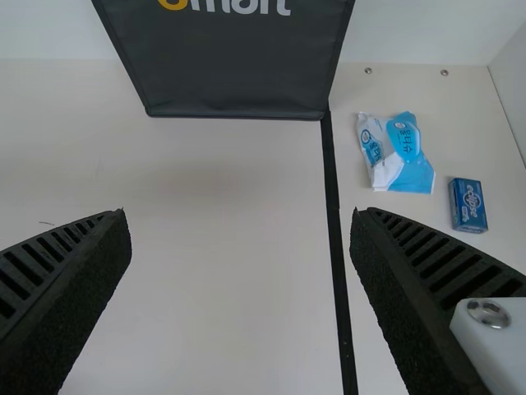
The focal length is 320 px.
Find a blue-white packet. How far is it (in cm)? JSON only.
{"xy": [399, 168], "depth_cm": 44.5}
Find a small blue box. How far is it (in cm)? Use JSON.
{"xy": [466, 199], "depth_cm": 45.9}
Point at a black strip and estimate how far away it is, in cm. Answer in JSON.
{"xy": [348, 364], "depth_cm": 38.4}
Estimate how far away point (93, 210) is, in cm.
46.1
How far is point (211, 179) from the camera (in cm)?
48.4
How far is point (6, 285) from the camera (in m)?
0.075
